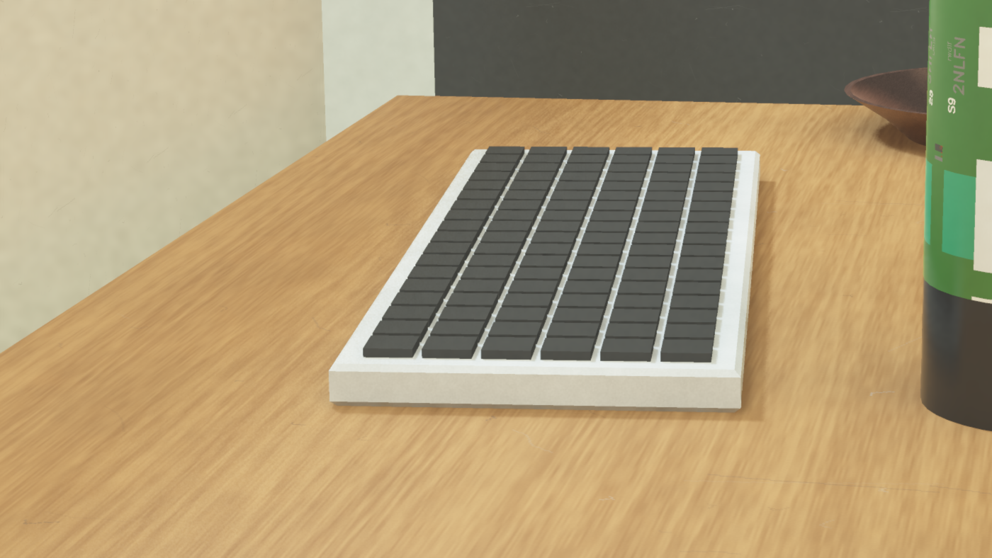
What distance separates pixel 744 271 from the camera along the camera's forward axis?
91.7 cm

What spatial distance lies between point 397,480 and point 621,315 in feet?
0.46

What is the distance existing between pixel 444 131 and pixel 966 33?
0.54m

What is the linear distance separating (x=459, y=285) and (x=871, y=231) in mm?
221

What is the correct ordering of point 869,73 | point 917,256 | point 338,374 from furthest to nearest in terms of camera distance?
point 869,73 > point 917,256 > point 338,374

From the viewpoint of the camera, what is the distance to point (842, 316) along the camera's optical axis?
908 millimetres

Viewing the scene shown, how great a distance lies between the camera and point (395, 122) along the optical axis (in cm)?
129.7

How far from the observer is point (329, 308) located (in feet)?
3.06

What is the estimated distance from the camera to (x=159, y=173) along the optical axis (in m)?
1.15

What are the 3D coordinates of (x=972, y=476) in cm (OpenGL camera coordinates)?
(13.7, -5.7, -73.2)

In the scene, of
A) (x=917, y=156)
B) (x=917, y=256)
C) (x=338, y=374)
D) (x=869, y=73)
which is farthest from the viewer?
(x=869, y=73)

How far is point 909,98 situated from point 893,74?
1.8 centimetres

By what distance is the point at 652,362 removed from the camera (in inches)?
31.60

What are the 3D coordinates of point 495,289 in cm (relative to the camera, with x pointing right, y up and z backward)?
(0.0, -0.4, -88.4)

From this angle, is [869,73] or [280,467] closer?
[280,467]

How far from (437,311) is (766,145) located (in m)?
0.39

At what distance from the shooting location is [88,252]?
1073mm

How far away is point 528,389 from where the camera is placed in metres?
0.80

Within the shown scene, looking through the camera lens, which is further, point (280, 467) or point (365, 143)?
point (365, 143)

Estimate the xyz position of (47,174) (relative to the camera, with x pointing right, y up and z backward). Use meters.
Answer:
(-0.181, 0.042, -1.026)

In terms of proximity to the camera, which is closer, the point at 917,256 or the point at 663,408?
the point at 663,408

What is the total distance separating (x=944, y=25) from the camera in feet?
2.50

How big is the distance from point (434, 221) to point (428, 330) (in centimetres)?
16.6
